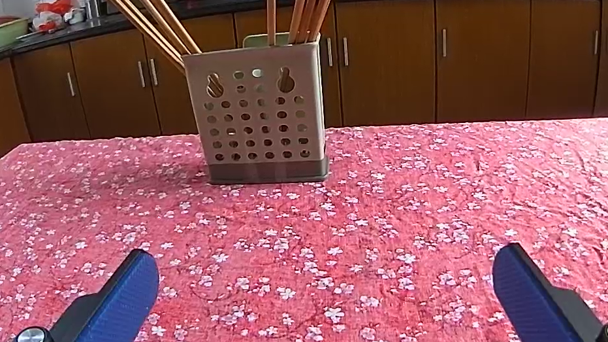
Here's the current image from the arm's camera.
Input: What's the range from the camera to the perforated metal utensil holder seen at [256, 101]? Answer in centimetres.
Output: From the lens, the perforated metal utensil holder seen at [256, 101] is about 38.7 cm away.
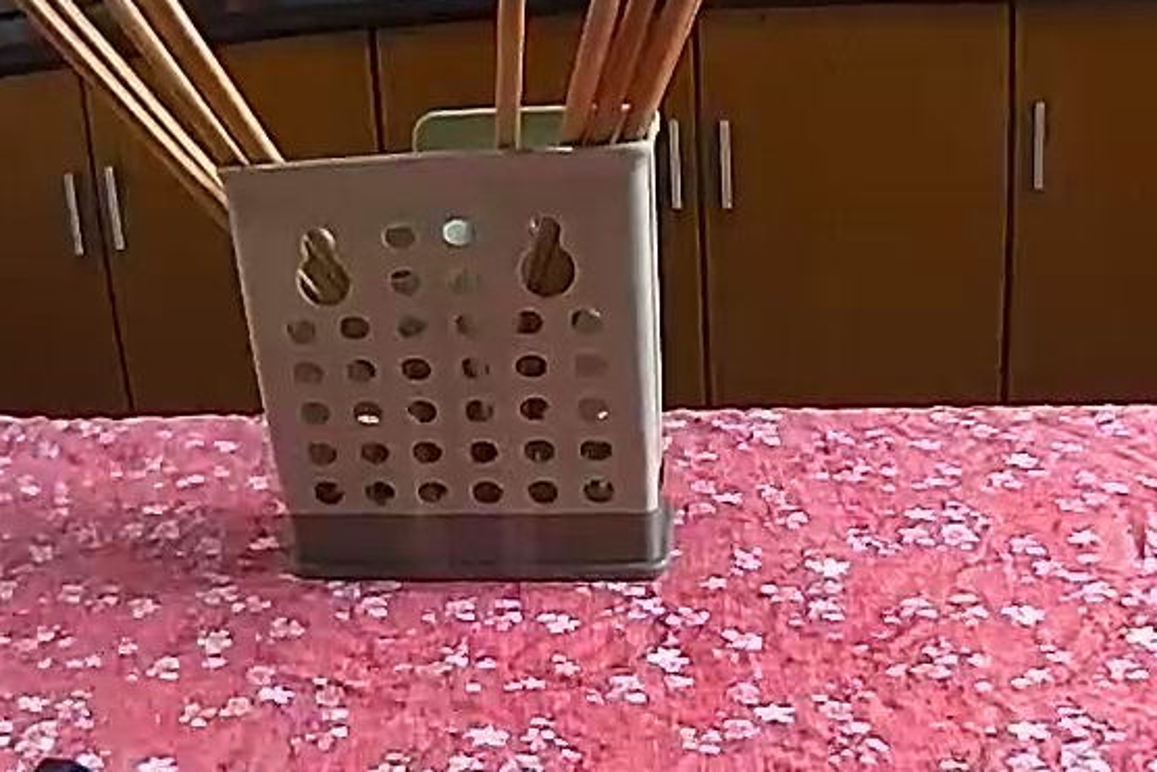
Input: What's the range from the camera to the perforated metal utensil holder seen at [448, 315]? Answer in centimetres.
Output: From the lens, the perforated metal utensil holder seen at [448, 315] is about 39.1 cm away.
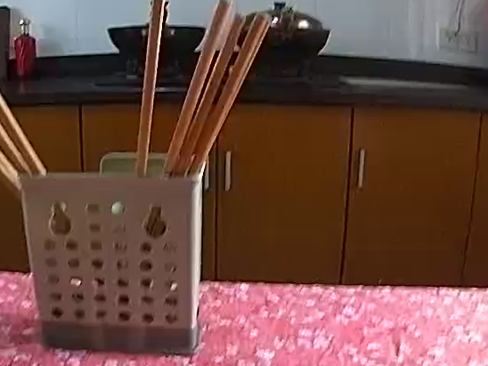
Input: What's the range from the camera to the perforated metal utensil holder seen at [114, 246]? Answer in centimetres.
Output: From the lens, the perforated metal utensil holder seen at [114, 246] is about 40.0 cm away.
